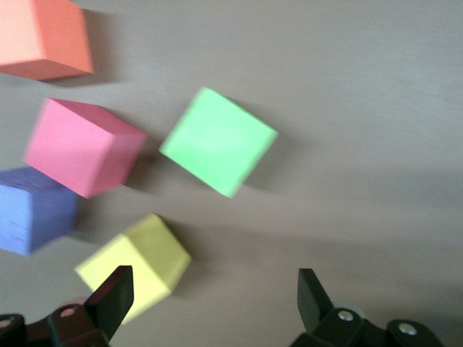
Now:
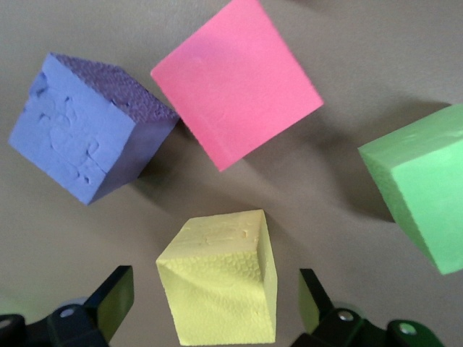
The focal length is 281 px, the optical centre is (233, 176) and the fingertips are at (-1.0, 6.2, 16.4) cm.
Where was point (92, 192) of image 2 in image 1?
[24, 245]
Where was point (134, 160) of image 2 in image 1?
[52, 215]
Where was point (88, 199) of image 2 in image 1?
[24, 250]
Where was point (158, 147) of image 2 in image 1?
[75, 203]
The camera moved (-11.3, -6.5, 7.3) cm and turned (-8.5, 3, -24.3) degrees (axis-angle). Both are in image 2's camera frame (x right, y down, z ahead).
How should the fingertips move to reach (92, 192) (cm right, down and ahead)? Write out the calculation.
Same point in image 1: (24, 245)
Lens distortion: small
Without the rotation = (24, 245) rotated by (8.5, -3, 24.3) degrees = (-1, 107)
Disparity in x = -1 - 92 = -93 px
Pixels from centre = -1 - 233 = -234 px
Depth = (focal length × move right - pixels from centre × move ahead) / disparity = (281 × (-11.3) - (-234) × 7.3) / (-93) = (-3175.3 - (-1708.2)) / (-93) = -1467.1 / (-93) = 15.8 cm
Right of the camera = (x - centre x) × depth / focal length = (92 - 233) × 15.8 / 281 = -7.9 cm
Down from the camera = (y - centre y) × depth / focal length = (192 - 176) × 15.8 / 281 = 0.9 cm
From the fingertips = (right, down, depth) - fingertips = (-7.9, 0.9, 15.8) - (-1.0, 6.2, 16.4) = (-6.9, -5.3, -0.6) cm
Is that point where the fingertips would close? no
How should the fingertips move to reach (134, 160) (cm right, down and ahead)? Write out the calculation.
Same point in image 1: (52, 215)
Lens distortion: small
Without the rotation = (52, 215) rotated by (8.5, -3, 24.3) degrees = (38, 90)
Disparity in x = 38 - 134 = -96 px
Pixels from centre = 38 - 233 = -195 px
Depth = (focal length × move right - pixels from centre × move ahead) / disparity = (281 × (-11.3) - (-195) × 7.3) / (-96) = (-3175.3 - (-1423.5)) / (-96) = -1751.8 / (-96) = 18.2 cm
Right of the camera = (x - centre x) × depth / focal length = (134 - 233) × 18.2 / 281 = -6.4 cm
Down from the camera = (y - centre y) × depth / focal length = (160 - 176) × 18.2 / 281 = -1.0 cm
From the fingertips = (right, down, depth) - fingertips = (-6.4, -1.0, 18.2) - (-1.0, 6.2, 16.4) = (-5.4, -7.2, 1.8) cm
Is that point where the fingertips would close? no
